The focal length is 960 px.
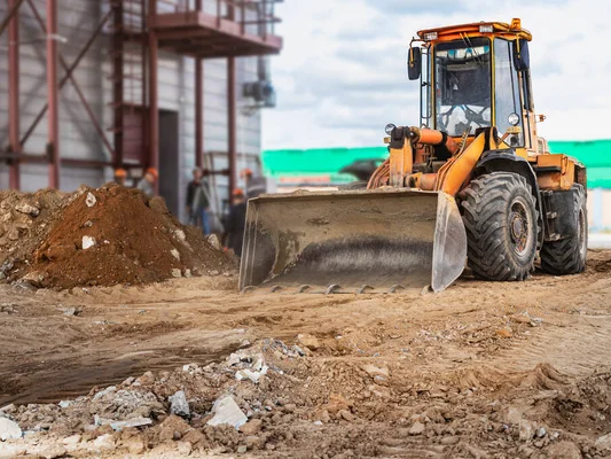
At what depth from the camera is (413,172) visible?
445 inches

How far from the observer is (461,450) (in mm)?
4838

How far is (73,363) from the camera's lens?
23.4 feet

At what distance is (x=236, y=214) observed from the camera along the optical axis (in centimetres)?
1739

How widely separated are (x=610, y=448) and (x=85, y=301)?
7039 mm

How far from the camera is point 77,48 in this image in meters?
21.5

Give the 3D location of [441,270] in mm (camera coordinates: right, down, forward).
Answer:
(1387, 414, 9763)

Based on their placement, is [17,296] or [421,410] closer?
[421,410]

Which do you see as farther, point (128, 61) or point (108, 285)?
point (128, 61)

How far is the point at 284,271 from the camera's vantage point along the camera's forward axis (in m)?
10.9

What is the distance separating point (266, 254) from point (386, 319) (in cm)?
303

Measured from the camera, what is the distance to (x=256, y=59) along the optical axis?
27.7 meters

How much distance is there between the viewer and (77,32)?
70.6 feet

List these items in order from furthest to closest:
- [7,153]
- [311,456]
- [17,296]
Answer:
[7,153] > [17,296] > [311,456]

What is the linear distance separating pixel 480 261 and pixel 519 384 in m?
4.53

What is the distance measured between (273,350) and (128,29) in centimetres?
1714

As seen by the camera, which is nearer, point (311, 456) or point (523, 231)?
point (311, 456)

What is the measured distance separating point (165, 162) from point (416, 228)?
15309 millimetres

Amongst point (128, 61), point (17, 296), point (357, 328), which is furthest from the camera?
point (128, 61)

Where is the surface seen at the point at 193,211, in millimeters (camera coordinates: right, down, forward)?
(-2269, -359, 19410)

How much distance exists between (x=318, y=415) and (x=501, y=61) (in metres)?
7.06

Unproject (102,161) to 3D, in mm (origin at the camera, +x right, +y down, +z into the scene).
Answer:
(-4689, -1576, 22212)

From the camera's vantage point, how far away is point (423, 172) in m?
11.3
